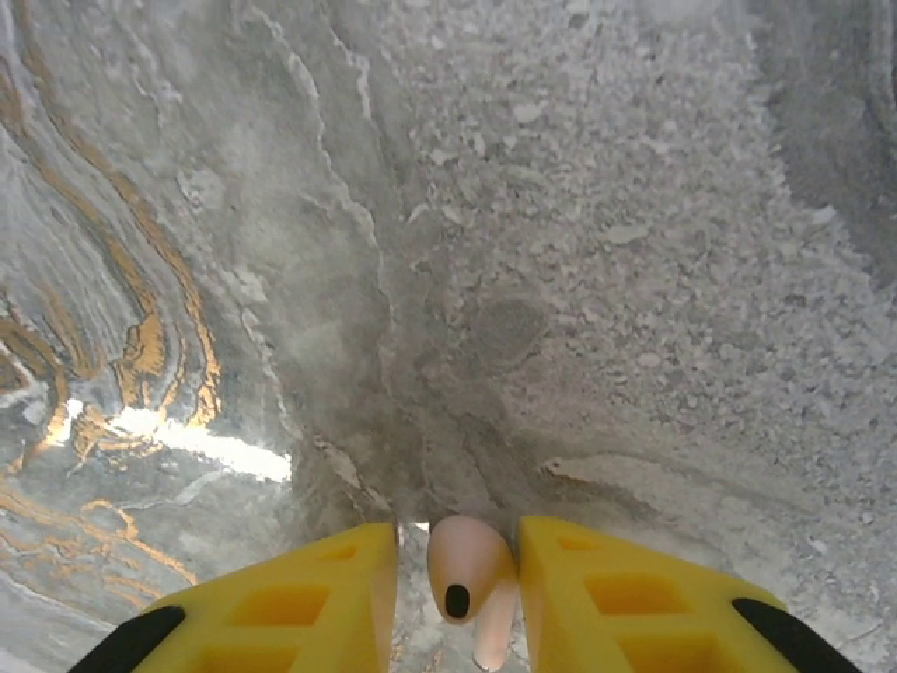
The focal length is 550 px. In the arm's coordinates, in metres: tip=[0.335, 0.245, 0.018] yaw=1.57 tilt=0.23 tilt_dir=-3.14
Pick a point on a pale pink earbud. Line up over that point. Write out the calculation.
Pale pink earbud: pixel (471, 568)
Going straight down, the gripper lands at: (456, 543)
Gap right in the image: about 0.002 m
Gap up in the image: about 0.000 m
Image right, in the arm's axes = (cos(yaw), sin(yaw)) = (cos(1.57), sin(1.57)) = (0.001, 1.000)
Image up, in the arm's axes = (-sin(yaw), cos(yaw)) = (-1.000, 0.001)
Move = gap right * image right + gap up * image up = 0.002 * (0.001, 1.000) + 0.000 * (-1.000, 0.001) = (0.000, 0.002) m
Target = tip + move = (0.335, 0.245) + (0.000, 0.002) = (0.335, 0.247) m
Distance to move = sqrt(0.000^2 + 0.002^2) = 0.002 m
Lined up before moving (within 0.02 m)? 0.002 < 0.02, so yes
